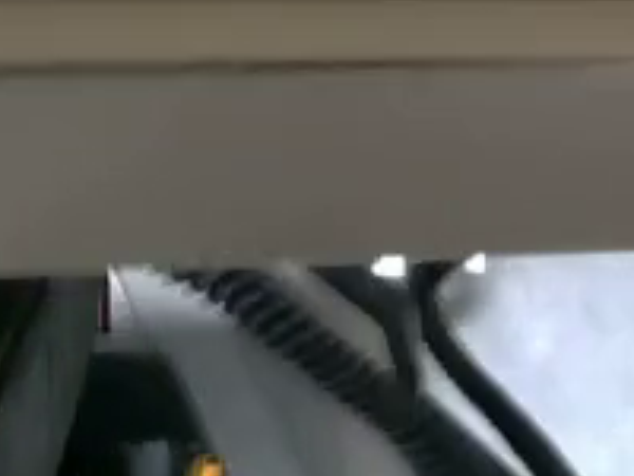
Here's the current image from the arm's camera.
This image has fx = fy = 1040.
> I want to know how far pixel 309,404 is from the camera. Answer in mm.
about 499mm
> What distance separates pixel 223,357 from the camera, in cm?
about 47.8cm
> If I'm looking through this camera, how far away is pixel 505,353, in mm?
about 749mm
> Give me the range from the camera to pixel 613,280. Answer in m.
about 0.725m
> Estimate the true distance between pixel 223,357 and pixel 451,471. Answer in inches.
about 5.3in
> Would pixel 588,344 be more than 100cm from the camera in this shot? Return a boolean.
false
